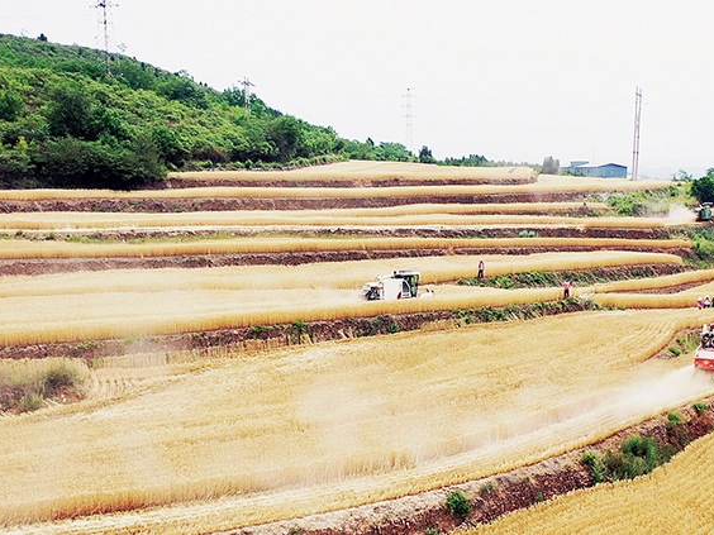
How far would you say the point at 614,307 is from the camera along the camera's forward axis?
39680 millimetres

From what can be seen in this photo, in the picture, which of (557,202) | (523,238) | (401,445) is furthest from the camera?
(557,202)

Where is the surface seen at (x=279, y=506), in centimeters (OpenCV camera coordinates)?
(-184, 566, 1757)

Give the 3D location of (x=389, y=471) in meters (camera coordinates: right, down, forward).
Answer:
(0.88, 5.54, 20.16)

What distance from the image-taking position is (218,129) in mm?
76447

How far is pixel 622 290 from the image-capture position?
42.7 m

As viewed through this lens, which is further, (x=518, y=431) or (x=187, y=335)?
(x=187, y=335)

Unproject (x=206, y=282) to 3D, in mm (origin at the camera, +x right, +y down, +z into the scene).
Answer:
(-7296, 739, 36258)

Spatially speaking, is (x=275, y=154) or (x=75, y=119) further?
(x=275, y=154)

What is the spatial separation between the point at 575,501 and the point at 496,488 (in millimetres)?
2150

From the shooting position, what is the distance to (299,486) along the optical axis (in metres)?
19.2

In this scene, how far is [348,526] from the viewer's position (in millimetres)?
16742

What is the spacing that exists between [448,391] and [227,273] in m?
16.8

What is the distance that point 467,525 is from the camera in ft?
58.2

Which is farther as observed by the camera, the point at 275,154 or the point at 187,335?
the point at 275,154

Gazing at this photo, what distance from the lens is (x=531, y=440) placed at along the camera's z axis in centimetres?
2211

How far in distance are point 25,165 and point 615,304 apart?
136ft

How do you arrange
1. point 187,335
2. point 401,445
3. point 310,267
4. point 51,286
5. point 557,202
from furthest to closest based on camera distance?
point 557,202, point 310,267, point 51,286, point 187,335, point 401,445

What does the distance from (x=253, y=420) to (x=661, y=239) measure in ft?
142

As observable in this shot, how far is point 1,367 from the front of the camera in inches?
998

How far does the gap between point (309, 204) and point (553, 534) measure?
4483 centimetres

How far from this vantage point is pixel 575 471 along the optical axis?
2005 centimetres

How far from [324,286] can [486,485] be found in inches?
792
